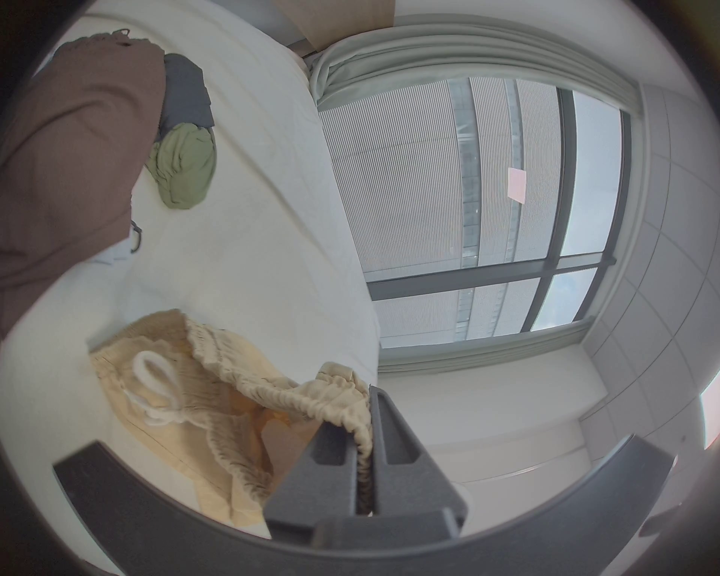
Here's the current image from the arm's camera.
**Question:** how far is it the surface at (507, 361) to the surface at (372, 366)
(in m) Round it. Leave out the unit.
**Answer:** 1.65

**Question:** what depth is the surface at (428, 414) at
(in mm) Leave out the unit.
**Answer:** 1663

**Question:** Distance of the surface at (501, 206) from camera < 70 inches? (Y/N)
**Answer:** Y

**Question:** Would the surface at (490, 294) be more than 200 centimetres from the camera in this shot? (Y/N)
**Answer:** N

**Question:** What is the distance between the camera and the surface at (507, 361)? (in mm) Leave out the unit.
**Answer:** 1741

